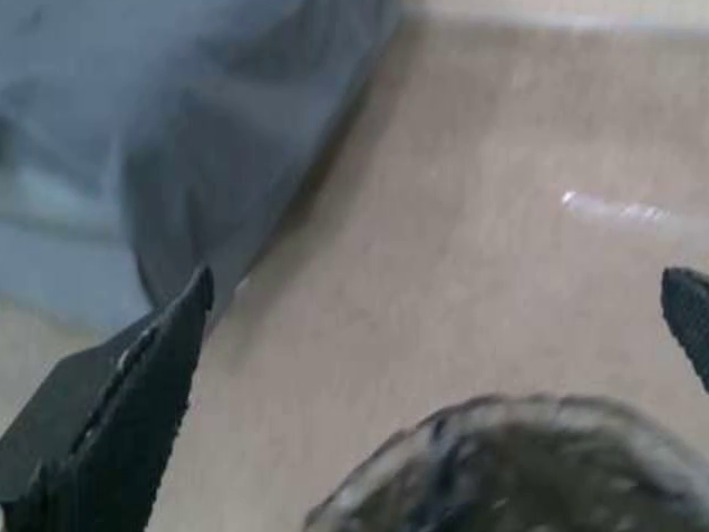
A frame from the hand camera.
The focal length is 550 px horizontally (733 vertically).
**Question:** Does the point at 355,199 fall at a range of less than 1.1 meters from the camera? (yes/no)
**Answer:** Yes.

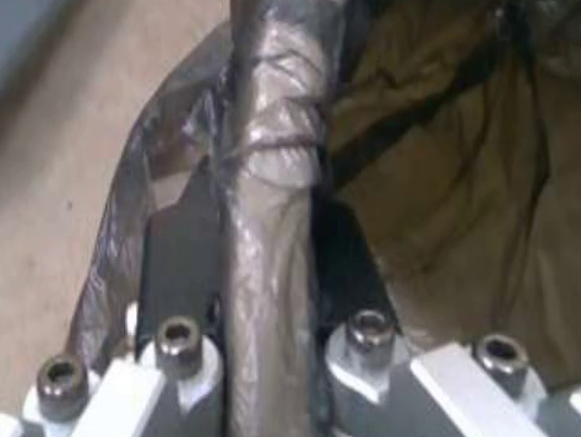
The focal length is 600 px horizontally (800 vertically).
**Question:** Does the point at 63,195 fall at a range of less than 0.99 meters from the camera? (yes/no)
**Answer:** Yes.

